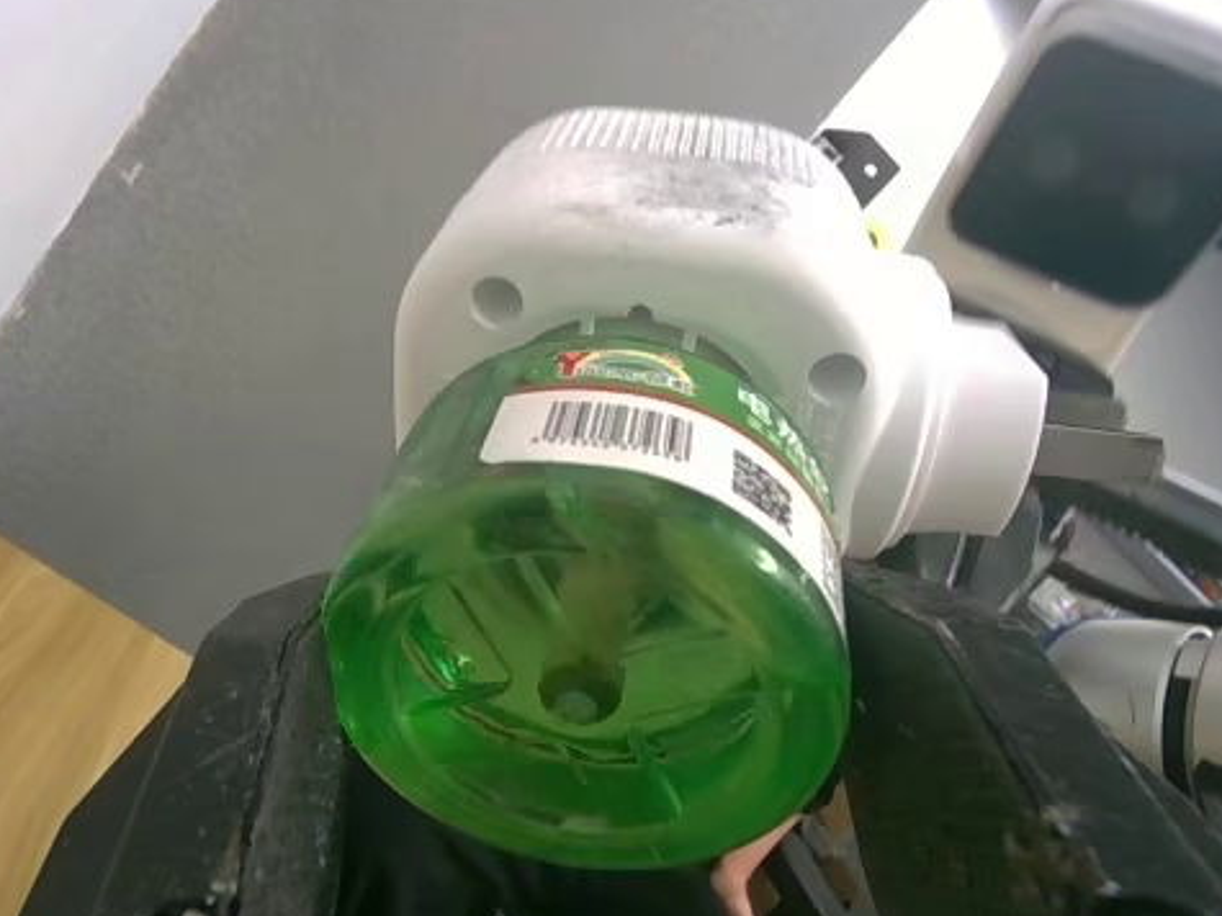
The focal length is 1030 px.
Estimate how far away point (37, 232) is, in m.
0.631
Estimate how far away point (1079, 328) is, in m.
0.172
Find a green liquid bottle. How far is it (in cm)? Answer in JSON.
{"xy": [582, 618], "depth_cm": 8.4}
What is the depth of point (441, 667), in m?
0.090
